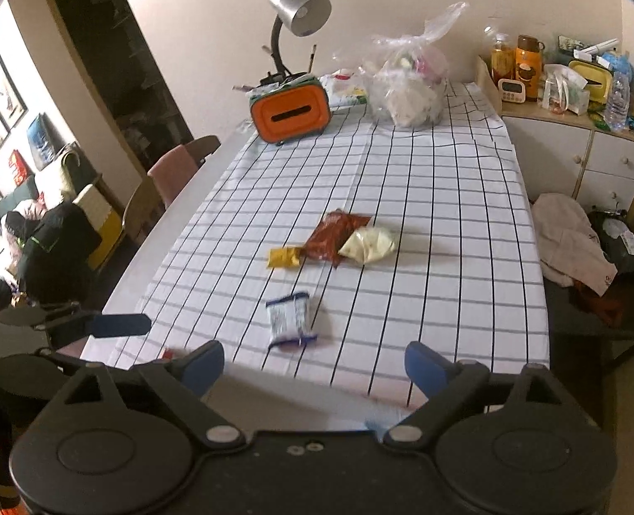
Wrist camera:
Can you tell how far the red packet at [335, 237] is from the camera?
Estimated at 0.442 m.
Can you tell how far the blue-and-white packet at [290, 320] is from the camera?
Estimated at 0.399 m.
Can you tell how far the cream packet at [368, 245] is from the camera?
Estimated at 0.416 m.
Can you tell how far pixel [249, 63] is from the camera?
Estimated at 0.996 m.
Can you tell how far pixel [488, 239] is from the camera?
Estimated at 0.420 m.
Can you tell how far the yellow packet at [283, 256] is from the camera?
Estimated at 0.471 m.
